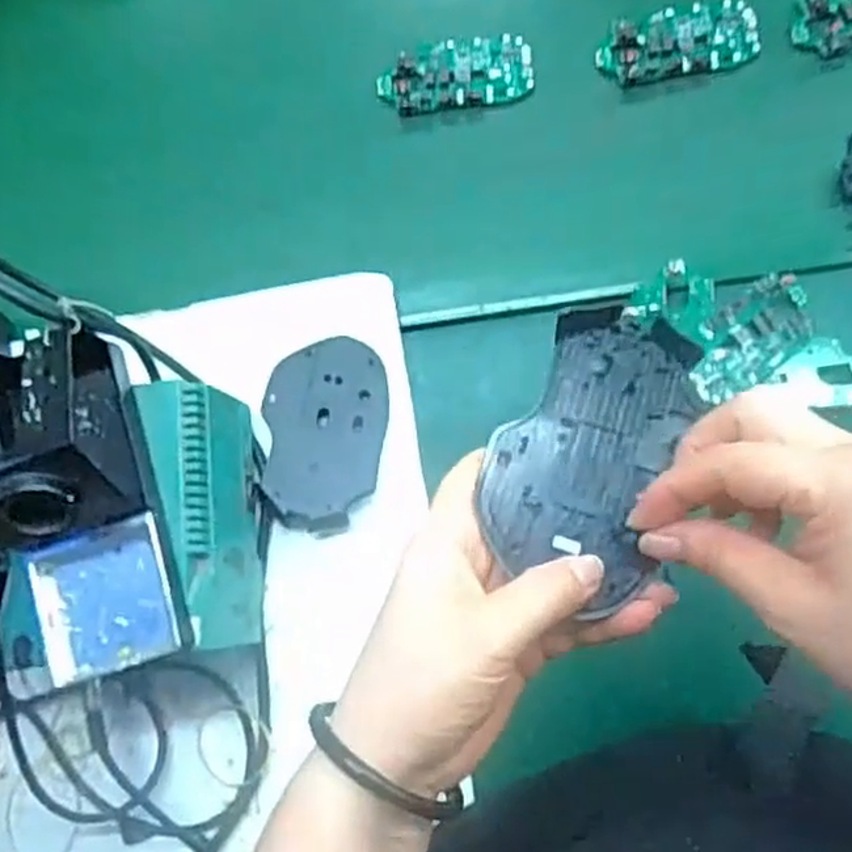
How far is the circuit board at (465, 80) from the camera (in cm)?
57.1
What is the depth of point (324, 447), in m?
0.519
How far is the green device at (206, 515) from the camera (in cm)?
49.4
